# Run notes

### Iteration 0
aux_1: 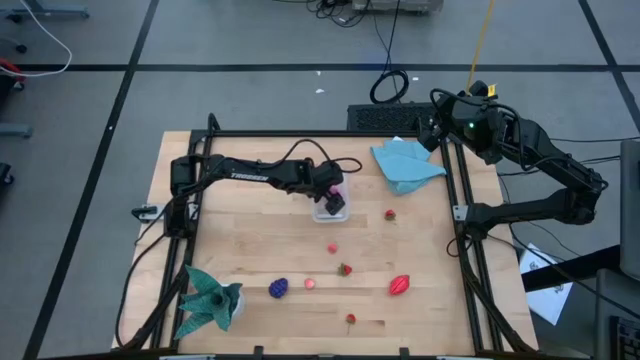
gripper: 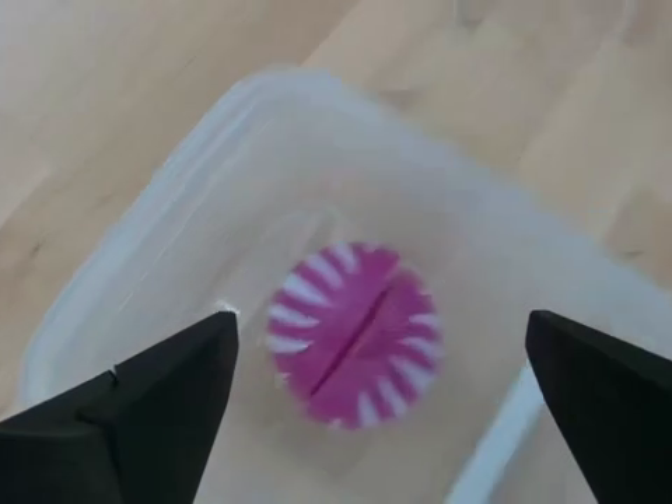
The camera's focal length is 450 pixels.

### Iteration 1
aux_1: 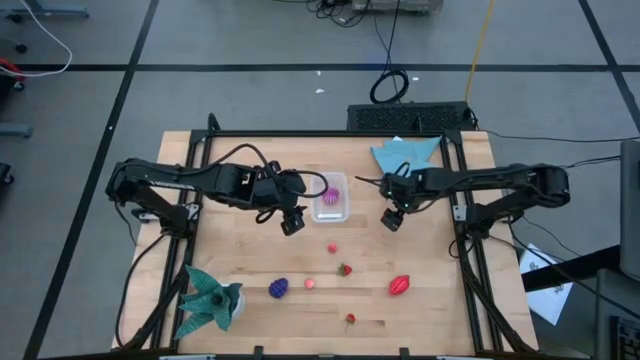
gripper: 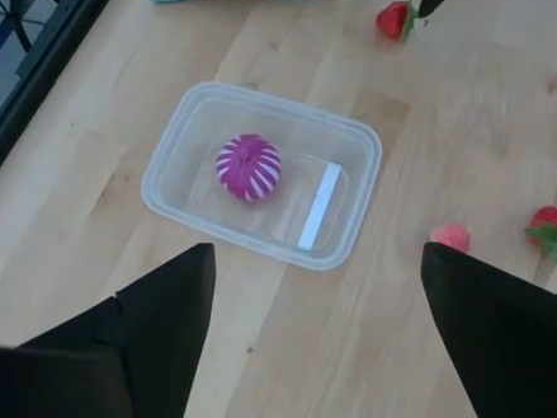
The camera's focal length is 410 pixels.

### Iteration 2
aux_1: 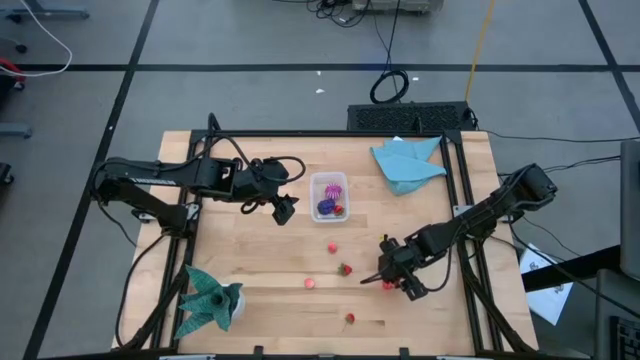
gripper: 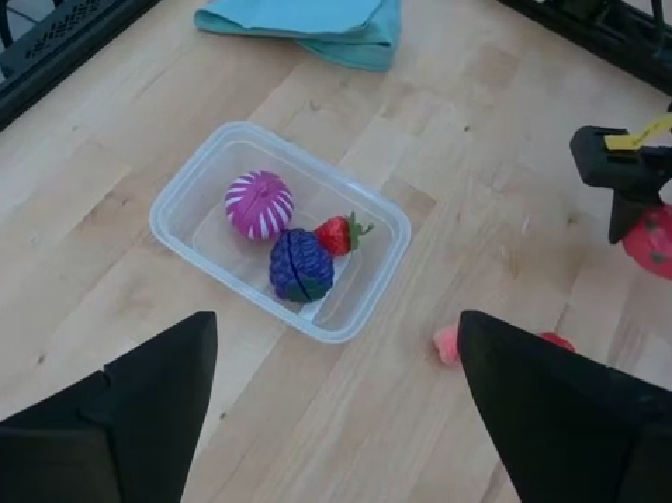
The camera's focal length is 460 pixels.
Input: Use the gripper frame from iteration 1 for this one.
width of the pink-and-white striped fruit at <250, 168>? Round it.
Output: 2 inches or so.
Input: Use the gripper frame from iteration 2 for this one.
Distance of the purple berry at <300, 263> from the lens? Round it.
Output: 13 inches, roughly.
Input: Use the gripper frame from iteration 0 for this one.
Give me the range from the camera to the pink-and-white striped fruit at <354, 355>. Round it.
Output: 5 inches or so.
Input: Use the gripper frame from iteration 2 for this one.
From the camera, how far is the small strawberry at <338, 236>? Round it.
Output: The depth is 14 inches.
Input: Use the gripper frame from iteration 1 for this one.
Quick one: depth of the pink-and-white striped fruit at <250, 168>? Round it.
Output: The camera is 13 inches from the pink-and-white striped fruit at <250, 168>.
